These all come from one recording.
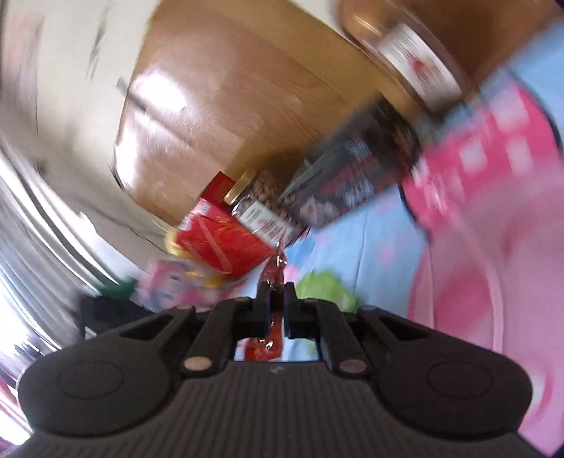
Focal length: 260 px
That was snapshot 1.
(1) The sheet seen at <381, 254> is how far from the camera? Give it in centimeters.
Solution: About 22.6 cm from the camera.
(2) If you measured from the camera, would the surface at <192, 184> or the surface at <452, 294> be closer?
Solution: Pretty sure it's the surface at <452, 294>.
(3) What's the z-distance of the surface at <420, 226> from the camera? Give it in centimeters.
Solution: Roughly 19.9 cm.
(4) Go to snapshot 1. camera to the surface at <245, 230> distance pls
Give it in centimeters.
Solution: 54.0 cm.
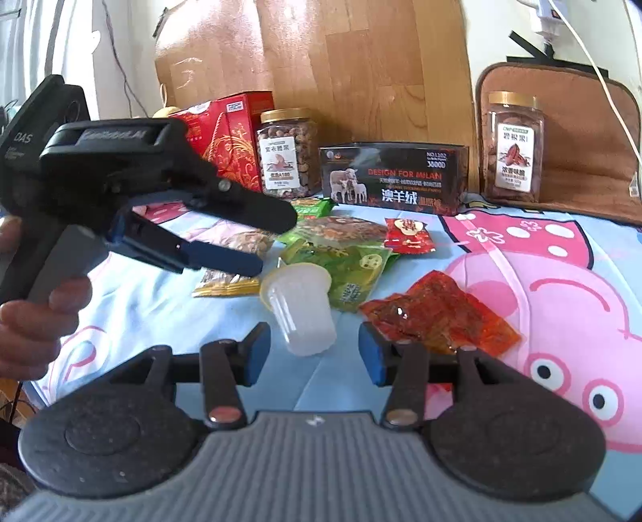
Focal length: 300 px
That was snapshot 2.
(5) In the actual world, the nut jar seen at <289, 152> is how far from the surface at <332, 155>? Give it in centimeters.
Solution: About 8.9 cm, straight-line.
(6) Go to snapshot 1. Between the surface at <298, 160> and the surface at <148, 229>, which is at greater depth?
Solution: The surface at <148, 229> is farther.
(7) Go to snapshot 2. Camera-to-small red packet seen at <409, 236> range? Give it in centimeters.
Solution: Roughly 26.3 cm.
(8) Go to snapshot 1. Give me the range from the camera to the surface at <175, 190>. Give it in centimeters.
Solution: That's 72.4 cm.
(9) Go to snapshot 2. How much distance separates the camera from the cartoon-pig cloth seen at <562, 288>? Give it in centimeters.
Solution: Its depth is about 17.1 cm.
